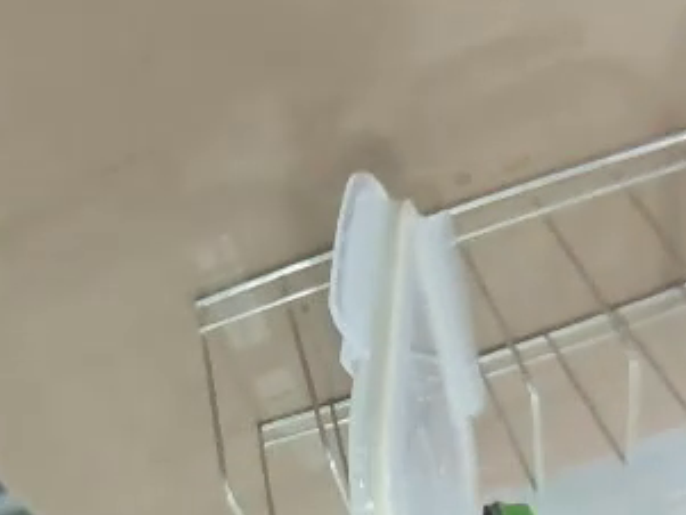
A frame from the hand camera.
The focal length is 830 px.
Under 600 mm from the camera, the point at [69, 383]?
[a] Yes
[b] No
[a] Yes
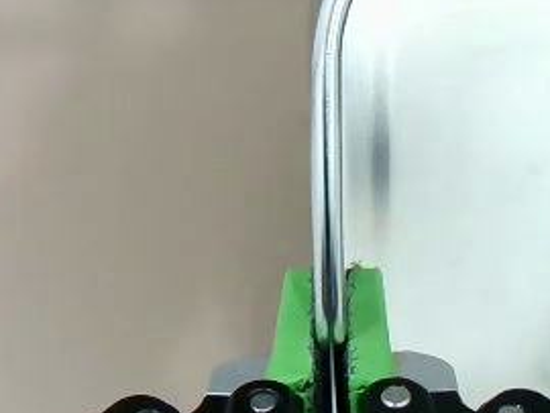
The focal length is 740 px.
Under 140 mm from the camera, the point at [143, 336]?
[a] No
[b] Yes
[a] No
